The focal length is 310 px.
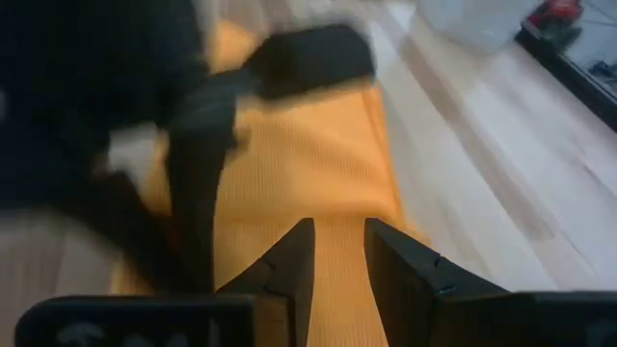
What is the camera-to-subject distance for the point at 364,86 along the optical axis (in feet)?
0.87

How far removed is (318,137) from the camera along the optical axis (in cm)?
21.5

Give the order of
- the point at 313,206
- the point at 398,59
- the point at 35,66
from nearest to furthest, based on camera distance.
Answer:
the point at 35,66 → the point at 313,206 → the point at 398,59

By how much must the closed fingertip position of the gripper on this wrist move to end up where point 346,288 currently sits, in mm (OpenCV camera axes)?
(8, 38, 48)

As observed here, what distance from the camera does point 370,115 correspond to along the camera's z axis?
0.794 ft

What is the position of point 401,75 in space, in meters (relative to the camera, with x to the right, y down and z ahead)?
(0.087, -0.093, 0.293)

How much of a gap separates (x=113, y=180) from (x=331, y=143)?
0.14 meters

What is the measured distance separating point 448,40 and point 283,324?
404 mm

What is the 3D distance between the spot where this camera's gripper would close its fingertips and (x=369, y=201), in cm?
8.5

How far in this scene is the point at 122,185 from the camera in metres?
0.10

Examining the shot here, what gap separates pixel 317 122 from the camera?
22.3cm

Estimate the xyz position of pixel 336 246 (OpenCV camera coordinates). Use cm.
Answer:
(1.5, 3.8, 17.0)

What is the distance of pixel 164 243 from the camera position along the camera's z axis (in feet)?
0.39

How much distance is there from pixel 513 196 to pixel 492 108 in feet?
0.36

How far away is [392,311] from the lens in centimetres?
8.1

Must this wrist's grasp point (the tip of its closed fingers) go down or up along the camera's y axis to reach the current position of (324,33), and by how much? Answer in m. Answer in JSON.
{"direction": "up", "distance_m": 0.071}

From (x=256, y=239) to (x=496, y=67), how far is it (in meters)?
0.35

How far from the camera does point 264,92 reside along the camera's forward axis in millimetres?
122

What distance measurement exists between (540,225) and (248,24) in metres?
0.28

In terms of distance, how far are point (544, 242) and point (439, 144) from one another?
3.84 inches

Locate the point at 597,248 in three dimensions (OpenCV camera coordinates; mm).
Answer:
(206, 52, 222)

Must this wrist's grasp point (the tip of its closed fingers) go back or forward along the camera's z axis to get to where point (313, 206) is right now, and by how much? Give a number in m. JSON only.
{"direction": "forward", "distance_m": 0.071}

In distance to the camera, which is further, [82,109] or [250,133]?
[250,133]

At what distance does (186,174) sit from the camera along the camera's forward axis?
11.1cm

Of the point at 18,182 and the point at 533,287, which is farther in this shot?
the point at 533,287

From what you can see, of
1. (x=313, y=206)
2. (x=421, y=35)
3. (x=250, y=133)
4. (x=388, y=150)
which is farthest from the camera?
(x=421, y=35)
